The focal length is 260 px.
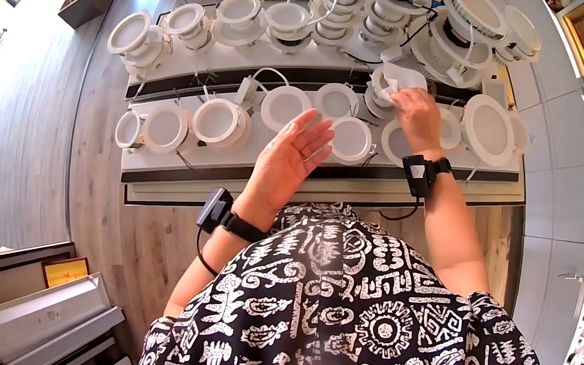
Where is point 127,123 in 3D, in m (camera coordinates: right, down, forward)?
(-0.366, -0.133, 0.476)

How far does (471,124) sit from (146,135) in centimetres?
64.9

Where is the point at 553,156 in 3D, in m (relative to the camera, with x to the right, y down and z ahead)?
(1.750, -0.217, 1.046)

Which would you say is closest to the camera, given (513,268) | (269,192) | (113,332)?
(269,192)

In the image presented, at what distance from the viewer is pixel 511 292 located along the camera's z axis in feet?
4.345

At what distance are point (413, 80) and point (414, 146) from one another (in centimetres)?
14.8

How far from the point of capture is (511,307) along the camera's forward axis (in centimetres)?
133.4

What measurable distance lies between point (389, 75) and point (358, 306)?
42.4 cm

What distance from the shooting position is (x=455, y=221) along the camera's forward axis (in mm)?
343

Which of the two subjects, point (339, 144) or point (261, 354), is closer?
point (261, 354)

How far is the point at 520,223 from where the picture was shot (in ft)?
4.503

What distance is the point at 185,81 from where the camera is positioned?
51.7cm

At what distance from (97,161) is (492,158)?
1858mm

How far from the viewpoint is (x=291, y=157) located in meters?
0.387

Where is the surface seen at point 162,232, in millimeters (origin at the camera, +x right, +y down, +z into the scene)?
(-739, 271, 1311)

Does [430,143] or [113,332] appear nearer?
[430,143]

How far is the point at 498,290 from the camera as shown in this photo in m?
1.339

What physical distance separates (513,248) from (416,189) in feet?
5.937

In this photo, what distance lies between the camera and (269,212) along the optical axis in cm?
36.4

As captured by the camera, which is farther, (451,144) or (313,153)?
(451,144)

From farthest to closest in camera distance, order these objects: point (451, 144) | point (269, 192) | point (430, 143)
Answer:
point (451, 144) > point (430, 143) > point (269, 192)

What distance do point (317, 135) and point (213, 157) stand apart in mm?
214

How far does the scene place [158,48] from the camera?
20.42 inches
